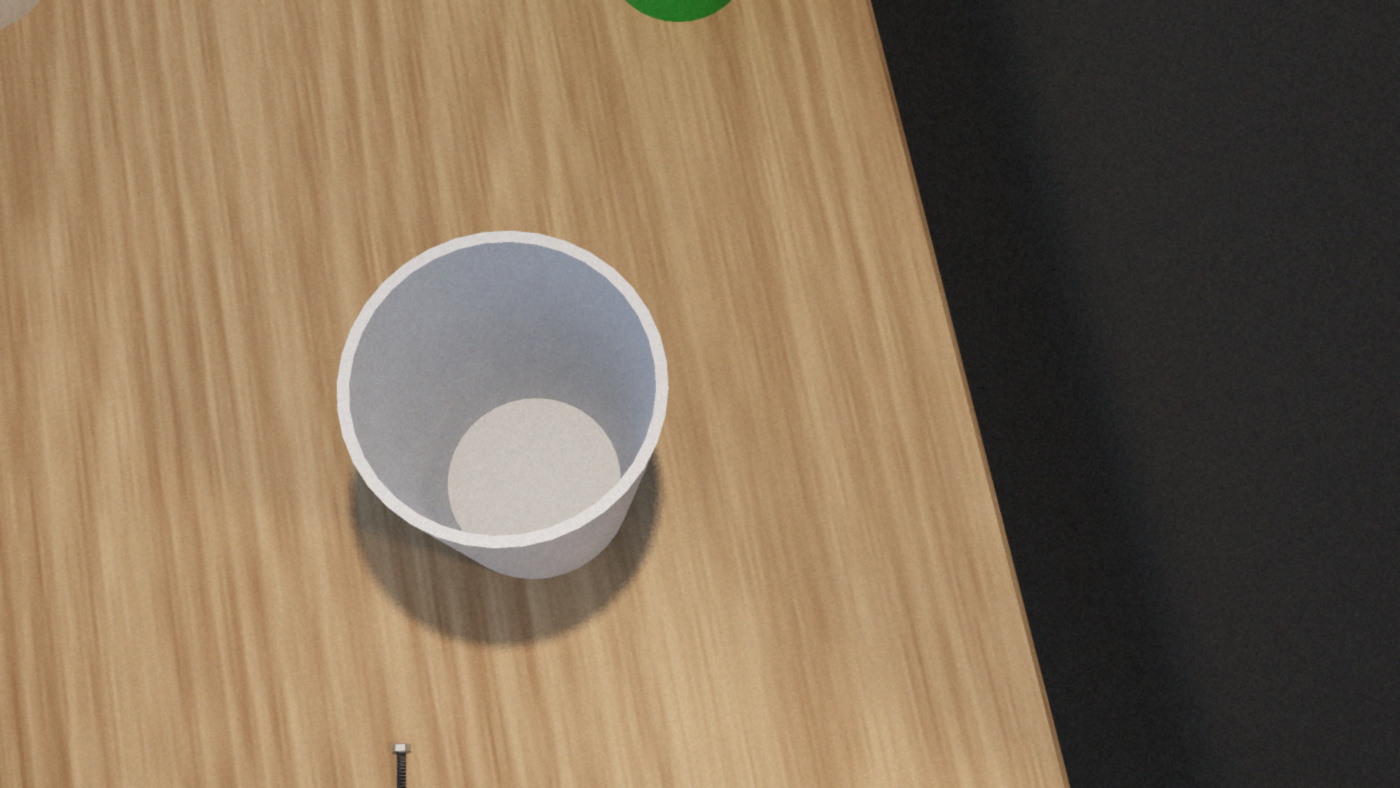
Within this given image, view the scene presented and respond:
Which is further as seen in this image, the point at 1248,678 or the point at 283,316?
the point at 283,316

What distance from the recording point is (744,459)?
57.0 cm

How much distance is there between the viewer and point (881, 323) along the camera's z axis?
1.912 ft

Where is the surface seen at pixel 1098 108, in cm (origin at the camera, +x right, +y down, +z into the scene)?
(11.1, -8.0, 52.8)

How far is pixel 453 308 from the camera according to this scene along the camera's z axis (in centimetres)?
50.6

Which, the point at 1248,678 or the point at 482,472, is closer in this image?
the point at 1248,678

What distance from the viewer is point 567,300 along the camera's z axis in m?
0.50

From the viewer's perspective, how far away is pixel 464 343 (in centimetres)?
52.5

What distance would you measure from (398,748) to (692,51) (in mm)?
237

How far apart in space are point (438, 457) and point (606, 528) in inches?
2.79

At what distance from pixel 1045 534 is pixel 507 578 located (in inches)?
8.90

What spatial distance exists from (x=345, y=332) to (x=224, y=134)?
0.08 meters

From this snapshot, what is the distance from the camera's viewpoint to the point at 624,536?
1.848ft

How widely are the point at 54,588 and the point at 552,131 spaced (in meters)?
0.20

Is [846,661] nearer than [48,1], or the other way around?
[846,661]

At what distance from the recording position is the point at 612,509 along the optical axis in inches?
18.61

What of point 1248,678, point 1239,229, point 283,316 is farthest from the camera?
point 283,316

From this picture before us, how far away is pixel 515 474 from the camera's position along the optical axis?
1.852ft

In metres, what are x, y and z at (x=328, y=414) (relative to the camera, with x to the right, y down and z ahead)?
(-0.113, 0.006, 0.574)

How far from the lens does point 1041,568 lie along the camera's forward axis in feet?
2.33

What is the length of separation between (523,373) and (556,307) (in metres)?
0.05

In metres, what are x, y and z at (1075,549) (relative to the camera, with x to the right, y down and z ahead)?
(0.129, 0.054, 0.652)

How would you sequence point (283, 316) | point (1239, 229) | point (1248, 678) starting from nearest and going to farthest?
point (1239, 229) → point (1248, 678) → point (283, 316)
